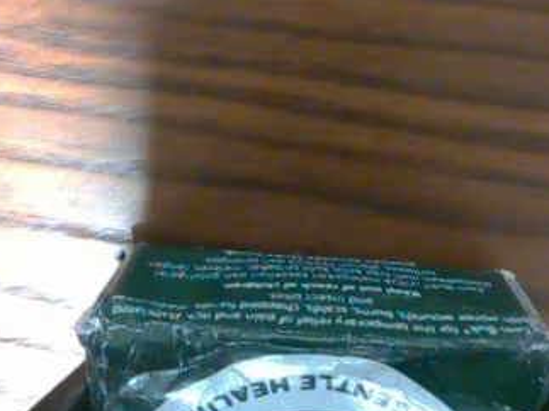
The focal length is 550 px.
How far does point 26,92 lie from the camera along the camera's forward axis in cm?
8.6

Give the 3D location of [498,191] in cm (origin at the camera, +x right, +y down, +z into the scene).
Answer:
(3.6, -0.2, 8.6)

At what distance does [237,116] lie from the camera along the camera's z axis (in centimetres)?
8.5

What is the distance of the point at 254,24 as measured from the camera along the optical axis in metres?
0.081

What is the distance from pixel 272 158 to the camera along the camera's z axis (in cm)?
8.7

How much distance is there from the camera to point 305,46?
81mm

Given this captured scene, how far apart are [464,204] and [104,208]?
5.8 centimetres

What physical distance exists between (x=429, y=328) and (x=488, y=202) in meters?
0.025

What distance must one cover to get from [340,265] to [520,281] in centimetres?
3.1

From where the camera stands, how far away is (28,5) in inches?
3.23

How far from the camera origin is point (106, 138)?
0.088m

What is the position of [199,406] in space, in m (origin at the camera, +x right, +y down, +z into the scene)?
(-0.009, 0.026, 0.071)

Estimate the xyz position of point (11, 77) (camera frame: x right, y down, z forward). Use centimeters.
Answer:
(-4.1, -2.0, 8.6)

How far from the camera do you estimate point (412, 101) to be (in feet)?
0.270

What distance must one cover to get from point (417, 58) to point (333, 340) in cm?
4.2

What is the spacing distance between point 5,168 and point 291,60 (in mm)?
49

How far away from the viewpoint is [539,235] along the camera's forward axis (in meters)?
0.088

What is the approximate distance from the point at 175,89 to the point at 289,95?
0.017 metres

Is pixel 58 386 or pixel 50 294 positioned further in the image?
pixel 50 294
